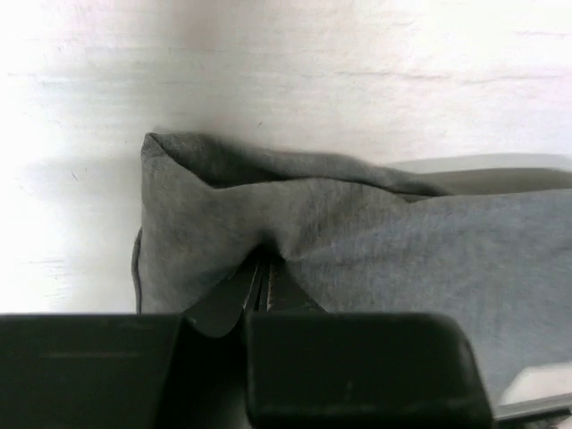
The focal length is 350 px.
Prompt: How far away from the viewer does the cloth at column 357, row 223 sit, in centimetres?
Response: Estimated at 14.1 centimetres.

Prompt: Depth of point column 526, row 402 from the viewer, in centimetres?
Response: The depth is 42.4 centimetres.

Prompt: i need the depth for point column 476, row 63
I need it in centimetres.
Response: Looks like 12.0 centimetres.

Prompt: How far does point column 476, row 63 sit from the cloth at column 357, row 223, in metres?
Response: About 0.070 metres, straight-line.

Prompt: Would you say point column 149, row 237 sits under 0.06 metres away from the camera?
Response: no

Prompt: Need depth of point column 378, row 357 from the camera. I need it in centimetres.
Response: Looks like 3.1 centimetres.

